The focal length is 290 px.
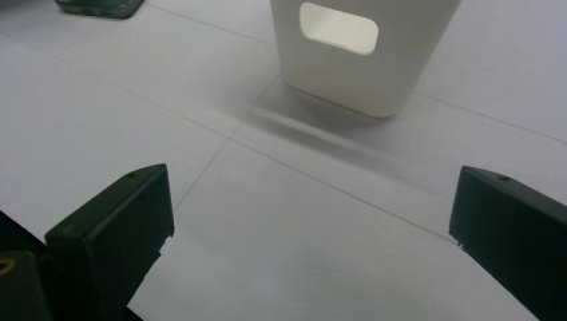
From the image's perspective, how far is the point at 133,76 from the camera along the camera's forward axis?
0.230 m

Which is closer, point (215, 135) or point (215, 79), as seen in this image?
point (215, 135)

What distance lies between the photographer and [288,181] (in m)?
0.177

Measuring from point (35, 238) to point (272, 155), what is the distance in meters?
0.148

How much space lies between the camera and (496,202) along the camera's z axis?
0.078 meters

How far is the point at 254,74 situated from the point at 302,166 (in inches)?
3.46

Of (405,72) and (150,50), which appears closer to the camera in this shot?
(405,72)

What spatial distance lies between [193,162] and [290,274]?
0.093 meters

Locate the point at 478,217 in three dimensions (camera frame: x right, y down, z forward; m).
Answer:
(0.057, 0.017, 0.085)

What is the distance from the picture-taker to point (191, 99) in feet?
0.702

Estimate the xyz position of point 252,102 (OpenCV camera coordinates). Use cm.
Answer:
(-2.2, -4.1, 20.9)

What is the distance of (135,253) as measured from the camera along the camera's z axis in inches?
2.72

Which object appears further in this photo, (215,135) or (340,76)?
(215,135)

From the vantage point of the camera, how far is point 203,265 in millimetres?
156

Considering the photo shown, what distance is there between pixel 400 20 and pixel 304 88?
8.6cm

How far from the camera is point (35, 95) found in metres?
0.226

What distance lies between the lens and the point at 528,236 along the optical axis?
0.069m

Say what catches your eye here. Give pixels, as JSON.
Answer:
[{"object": "case", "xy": [100, 6]}]
